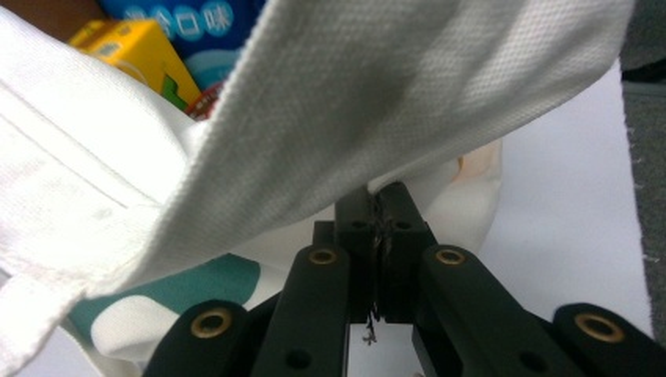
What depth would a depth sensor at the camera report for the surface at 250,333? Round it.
0.06 m
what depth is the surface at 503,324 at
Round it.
0.05 m
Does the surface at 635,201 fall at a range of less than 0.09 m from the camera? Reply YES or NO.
NO
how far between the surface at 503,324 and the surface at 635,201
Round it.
0.19 m
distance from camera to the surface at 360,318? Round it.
0.08 m
